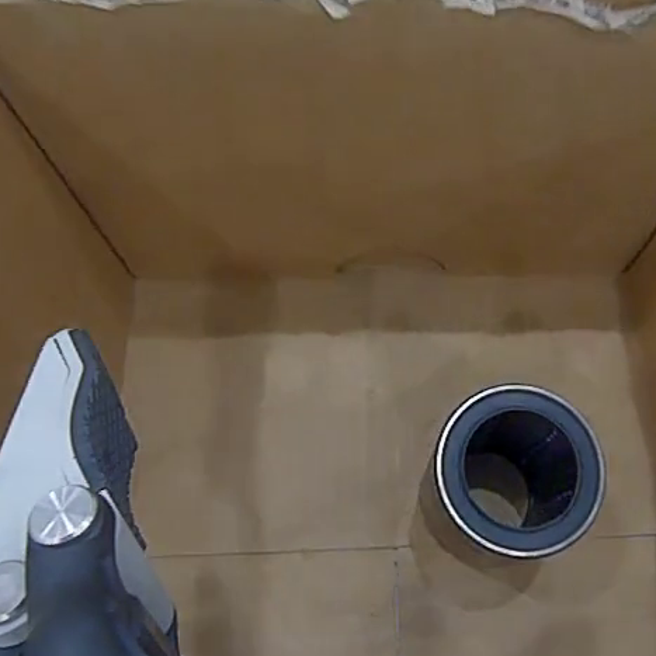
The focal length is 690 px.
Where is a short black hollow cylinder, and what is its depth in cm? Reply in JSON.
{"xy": [516, 468], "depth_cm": 25.4}
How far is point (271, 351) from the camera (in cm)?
28.8
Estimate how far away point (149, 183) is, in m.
0.246
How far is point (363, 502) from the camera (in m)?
0.261
